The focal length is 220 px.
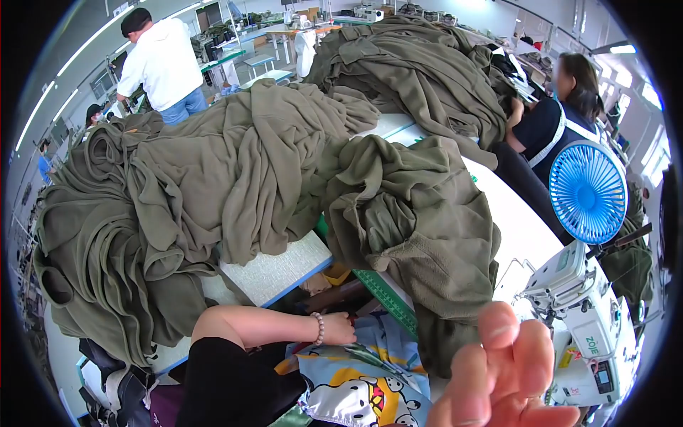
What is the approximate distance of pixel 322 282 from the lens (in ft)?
2.64

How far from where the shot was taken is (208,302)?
35.3cm

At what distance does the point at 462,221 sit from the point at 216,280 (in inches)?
20.37

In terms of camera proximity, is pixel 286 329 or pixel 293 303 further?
pixel 293 303

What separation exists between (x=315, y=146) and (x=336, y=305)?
866mm

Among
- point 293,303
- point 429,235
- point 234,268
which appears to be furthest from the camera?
point 293,303

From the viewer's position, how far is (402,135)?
635 mm

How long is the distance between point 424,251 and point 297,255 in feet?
0.82

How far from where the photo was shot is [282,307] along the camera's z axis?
727 mm

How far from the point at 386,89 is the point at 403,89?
88mm

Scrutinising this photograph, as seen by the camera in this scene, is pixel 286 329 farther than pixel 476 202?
No

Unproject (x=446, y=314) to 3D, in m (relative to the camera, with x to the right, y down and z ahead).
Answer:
(0.150, 0.139, 0.272)

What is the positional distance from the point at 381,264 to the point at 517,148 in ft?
2.57

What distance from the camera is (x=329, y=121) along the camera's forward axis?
0.51 meters

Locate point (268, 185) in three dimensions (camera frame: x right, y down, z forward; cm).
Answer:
(-14.0, -6.2, 39.5)

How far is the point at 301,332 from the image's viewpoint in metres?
0.35

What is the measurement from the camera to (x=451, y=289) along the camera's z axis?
0.28 m

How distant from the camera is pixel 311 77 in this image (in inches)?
33.67

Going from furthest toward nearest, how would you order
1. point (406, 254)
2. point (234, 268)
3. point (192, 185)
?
point (234, 268)
point (192, 185)
point (406, 254)

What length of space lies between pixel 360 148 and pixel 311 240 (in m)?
0.22

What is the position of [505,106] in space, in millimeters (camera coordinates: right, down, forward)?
(926, -635, 875)

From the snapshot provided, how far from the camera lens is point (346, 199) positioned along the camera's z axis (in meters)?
0.33

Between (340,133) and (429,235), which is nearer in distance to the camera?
(429,235)
